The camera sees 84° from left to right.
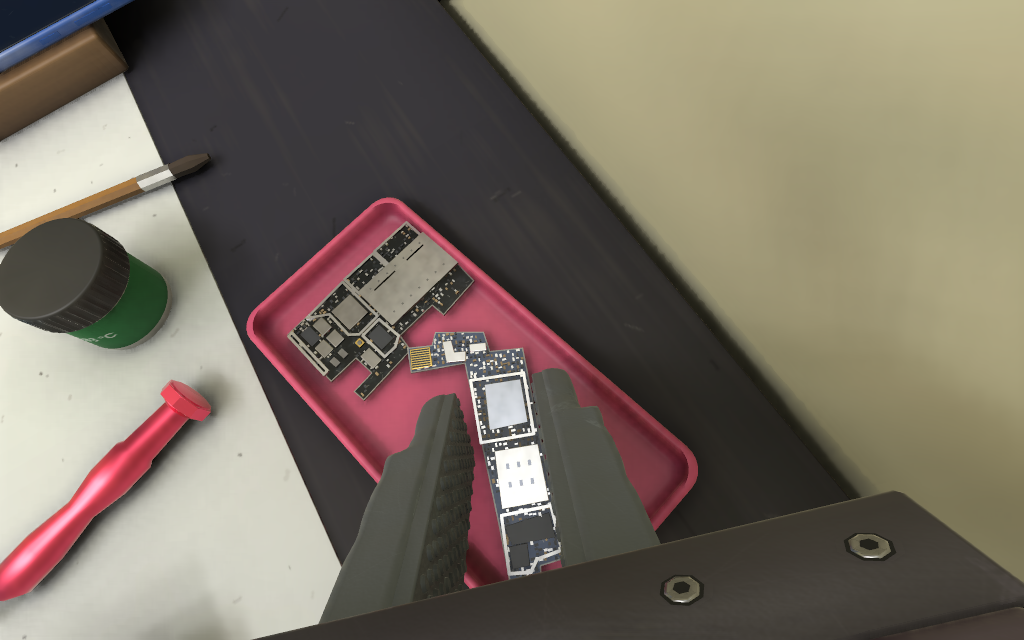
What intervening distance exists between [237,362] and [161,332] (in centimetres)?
3.8

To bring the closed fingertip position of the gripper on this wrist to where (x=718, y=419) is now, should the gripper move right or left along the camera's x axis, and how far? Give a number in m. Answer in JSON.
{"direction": "right", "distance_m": 0.073}

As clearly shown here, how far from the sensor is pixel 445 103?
25.6 cm

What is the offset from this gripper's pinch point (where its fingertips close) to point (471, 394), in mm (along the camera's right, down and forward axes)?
(-11, -5, 17)

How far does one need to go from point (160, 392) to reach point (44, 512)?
0.056m

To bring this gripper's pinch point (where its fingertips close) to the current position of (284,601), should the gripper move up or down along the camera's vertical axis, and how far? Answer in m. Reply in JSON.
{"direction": "down", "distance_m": 0.062}

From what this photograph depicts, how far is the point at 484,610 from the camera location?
2.64 inches

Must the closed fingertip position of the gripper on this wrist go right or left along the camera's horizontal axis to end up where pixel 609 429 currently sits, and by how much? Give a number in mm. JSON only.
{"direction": "right", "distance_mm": 36}

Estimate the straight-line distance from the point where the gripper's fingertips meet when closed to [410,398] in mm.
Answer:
41

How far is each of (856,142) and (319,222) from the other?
0.197m

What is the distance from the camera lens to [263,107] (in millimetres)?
268

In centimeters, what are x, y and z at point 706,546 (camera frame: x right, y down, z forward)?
(2.3, 2.7, 6.8)

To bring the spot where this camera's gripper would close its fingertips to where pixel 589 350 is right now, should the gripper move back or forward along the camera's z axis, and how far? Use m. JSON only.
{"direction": "forward", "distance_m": 0.024}

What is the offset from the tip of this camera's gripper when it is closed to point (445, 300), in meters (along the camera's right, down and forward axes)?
(-0.022, -0.038, 0.033)

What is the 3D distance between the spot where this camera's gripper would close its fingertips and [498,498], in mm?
28

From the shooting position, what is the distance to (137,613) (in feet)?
0.631

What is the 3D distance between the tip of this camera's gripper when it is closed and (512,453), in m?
0.016

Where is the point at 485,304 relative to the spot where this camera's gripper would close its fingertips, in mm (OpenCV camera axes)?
(-7, -37, 34)

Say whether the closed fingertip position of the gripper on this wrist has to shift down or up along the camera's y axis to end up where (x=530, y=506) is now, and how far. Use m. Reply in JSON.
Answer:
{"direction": "down", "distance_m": 0.029}

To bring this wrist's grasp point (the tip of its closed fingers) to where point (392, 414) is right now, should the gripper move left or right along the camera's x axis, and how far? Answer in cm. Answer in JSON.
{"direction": "left", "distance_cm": 4.0}
